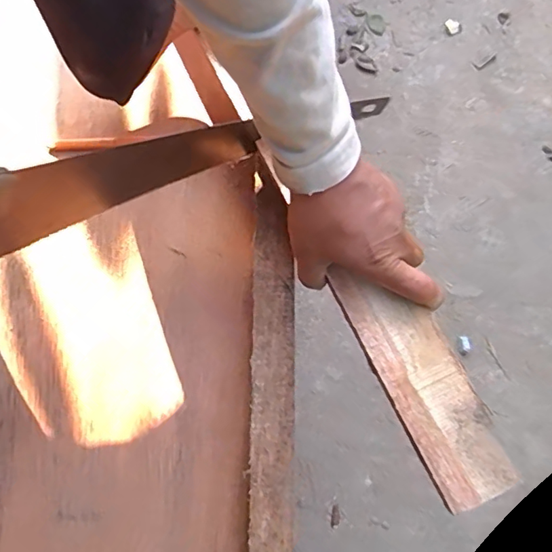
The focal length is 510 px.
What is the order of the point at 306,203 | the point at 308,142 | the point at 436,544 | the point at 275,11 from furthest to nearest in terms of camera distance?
1. the point at 436,544
2. the point at 306,203
3. the point at 308,142
4. the point at 275,11

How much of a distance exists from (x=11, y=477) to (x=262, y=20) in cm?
43.3

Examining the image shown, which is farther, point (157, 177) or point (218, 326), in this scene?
point (218, 326)

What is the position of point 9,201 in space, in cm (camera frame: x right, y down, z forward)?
(-18.5, -5.2, 35.2)

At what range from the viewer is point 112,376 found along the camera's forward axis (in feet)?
1.59

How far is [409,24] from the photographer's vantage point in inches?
46.15

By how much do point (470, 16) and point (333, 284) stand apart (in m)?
1.06

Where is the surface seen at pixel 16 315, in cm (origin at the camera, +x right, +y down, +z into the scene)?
(-25.5, 3.9, 49.8)

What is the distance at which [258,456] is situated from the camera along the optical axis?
41.3 centimetres

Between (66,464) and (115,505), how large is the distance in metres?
0.06

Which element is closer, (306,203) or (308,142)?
(308,142)

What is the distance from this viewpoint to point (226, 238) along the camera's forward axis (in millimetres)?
523

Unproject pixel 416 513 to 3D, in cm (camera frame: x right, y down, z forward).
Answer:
(25.6, 43.4, 92.5)

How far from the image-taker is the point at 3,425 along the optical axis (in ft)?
1.53

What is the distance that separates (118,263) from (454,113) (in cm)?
90.9

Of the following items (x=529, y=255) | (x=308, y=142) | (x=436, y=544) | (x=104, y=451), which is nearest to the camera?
(x=308, y=142)

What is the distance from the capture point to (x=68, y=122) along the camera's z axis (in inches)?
21.78

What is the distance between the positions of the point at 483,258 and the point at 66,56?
87.6 centimetres

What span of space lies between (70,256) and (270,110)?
0.29 meters

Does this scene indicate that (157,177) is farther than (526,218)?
No

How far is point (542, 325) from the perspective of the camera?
40.13 inches

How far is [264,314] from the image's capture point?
17.56 inches

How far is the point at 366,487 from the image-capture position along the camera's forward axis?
949mm
